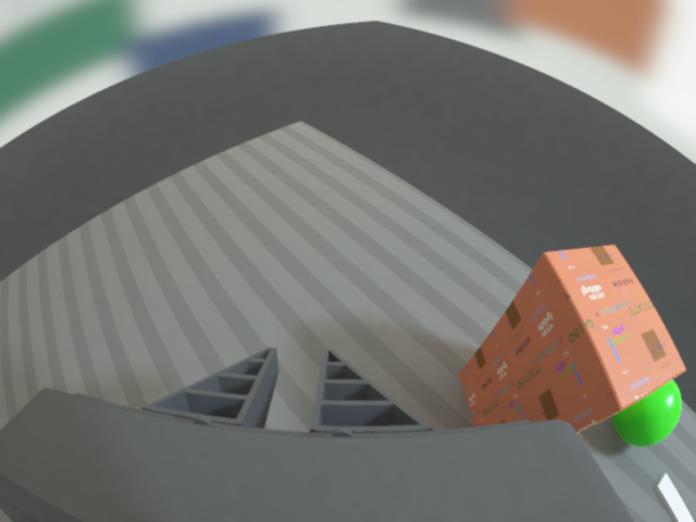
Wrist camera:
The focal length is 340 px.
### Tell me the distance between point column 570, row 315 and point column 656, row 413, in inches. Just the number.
7

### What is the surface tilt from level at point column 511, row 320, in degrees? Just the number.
90

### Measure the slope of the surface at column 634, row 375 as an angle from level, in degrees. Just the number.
0

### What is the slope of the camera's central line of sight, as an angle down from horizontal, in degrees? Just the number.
49

